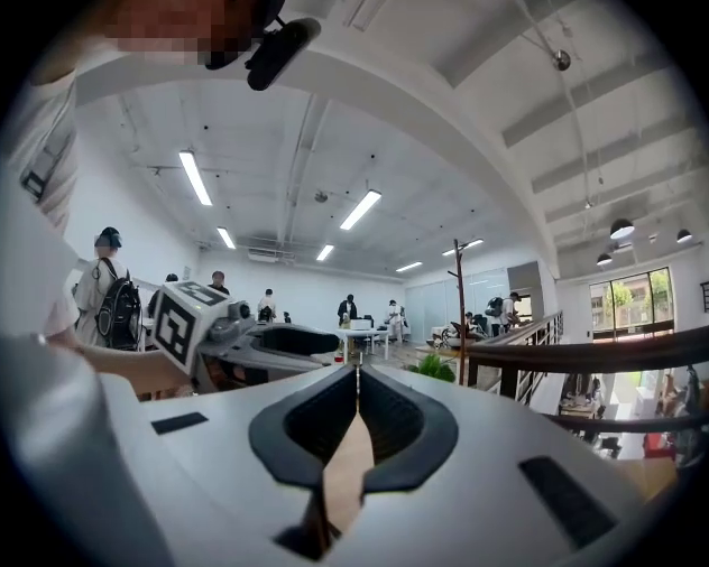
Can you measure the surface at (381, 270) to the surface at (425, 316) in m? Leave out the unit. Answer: 2.44
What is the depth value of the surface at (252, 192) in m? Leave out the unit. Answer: 2.99
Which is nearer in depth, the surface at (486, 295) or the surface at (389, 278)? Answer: surface at (486, 295)
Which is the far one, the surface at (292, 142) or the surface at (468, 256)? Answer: surface at (468, 256)
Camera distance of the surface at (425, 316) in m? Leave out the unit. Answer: 5.89
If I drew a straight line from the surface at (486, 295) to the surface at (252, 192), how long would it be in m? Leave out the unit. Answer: 6.65
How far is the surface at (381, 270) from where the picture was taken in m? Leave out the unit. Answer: 6.72
